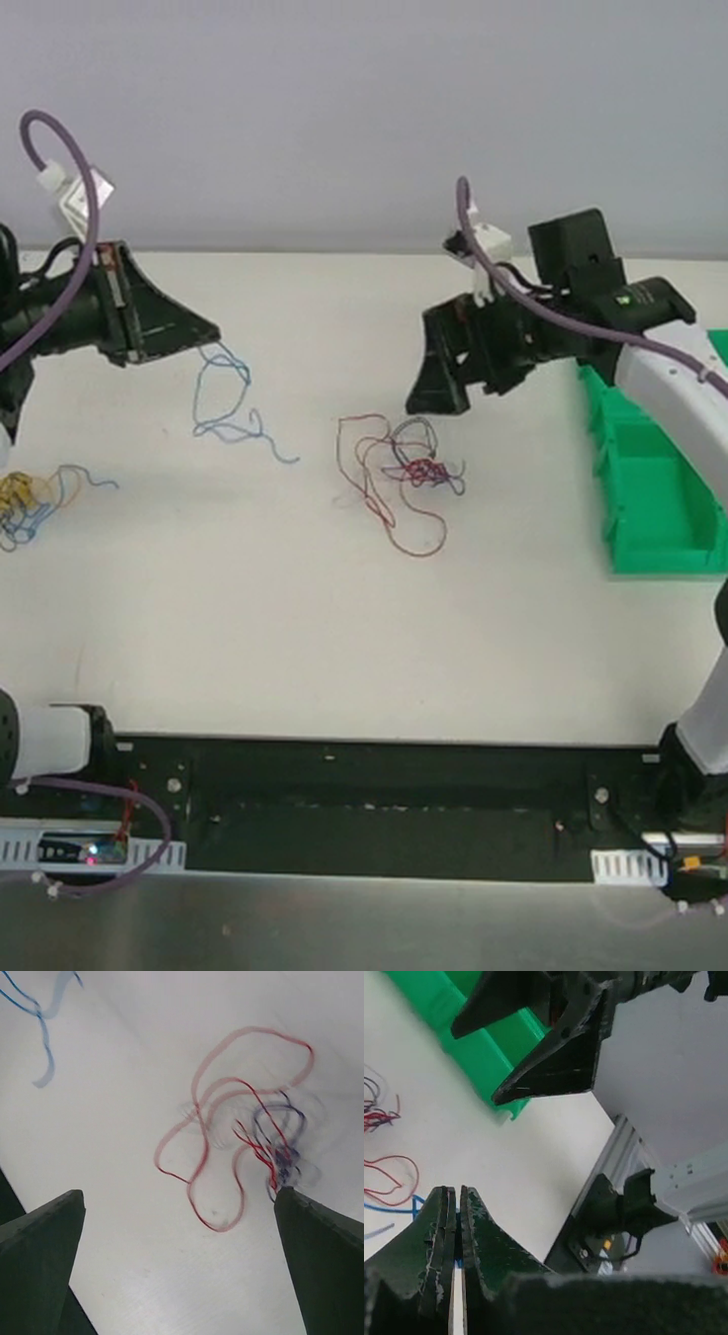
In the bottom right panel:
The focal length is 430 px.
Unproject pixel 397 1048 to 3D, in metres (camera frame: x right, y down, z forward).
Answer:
(-0.204, -0.144, 0.562)

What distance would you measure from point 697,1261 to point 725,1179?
1.595 feet

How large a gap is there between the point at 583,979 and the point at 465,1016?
0.129 meters

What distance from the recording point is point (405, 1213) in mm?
494

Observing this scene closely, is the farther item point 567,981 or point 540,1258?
point 540,1258

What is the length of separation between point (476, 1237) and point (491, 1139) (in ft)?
1.830

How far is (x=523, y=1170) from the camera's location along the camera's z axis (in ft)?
2.232

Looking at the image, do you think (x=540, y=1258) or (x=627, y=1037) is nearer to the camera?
(x=540, y=1258)

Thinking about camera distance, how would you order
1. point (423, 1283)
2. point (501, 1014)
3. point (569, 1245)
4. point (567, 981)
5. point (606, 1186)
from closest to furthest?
point (423, 1283), point (567, 981), point (501, 1014), point (569, 1245), point (606, 1186)

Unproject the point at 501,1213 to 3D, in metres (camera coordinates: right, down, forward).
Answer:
(-0.065, 0.085, 0.614)

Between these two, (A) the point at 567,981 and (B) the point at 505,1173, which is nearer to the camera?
(A) the point at 567,981

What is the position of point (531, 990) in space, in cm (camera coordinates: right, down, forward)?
(-1.4, -14.6, 38.6)

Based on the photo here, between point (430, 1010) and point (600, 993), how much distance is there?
398mm

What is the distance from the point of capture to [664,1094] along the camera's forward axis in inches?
37.26

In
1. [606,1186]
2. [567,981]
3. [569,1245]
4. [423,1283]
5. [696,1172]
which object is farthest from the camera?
[606,1186]

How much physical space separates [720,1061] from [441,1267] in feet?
2.884

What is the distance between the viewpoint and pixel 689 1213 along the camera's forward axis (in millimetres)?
664

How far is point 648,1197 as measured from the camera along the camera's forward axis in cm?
67.2

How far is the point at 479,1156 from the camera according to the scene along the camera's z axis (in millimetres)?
616

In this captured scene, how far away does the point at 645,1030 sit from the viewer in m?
0.880

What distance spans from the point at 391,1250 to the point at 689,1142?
966 millimetres

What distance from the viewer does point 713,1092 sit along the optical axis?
2.976 feet

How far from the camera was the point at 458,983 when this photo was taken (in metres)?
0.673
